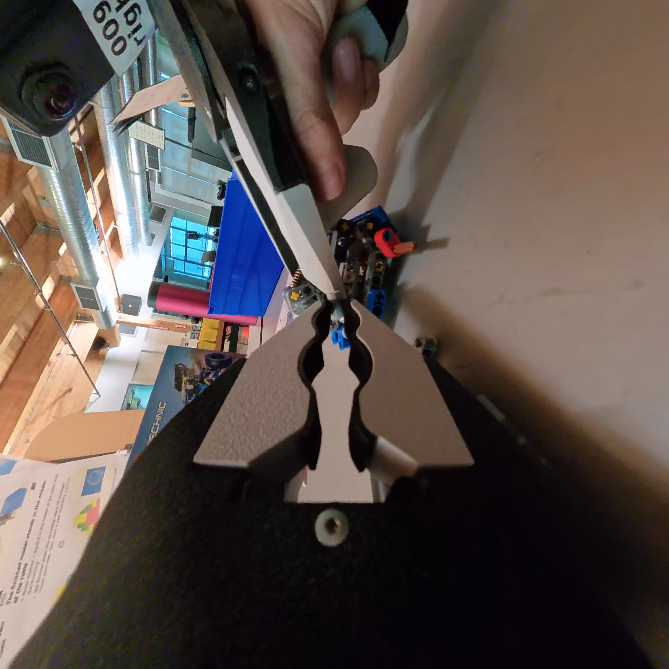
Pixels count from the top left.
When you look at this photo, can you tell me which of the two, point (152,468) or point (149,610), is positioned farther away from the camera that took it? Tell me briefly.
Of the pair point (152,468) and point (149,610), the one farther out is point (152,468).
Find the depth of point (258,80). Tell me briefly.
From the lens, point (258,80) is about 10.5 cm away.
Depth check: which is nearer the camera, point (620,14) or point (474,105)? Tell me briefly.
Comparing how far point (620,14) and point (474,105) are from the camera, the nearer is point (620,14).
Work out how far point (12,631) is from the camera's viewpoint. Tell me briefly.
In this image, the depth of point (12,631) is roughly 29.0 cm.
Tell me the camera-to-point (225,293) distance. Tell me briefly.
In camera coordinates, point (225,293) has a depth of 48.8 cm.
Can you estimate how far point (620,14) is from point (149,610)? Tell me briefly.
Between point (149,610) and point (620,14), the distance is 17.7 cm.
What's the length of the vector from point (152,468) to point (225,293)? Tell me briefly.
From point (152,468) to point (225,293) it is 46.1 cm.
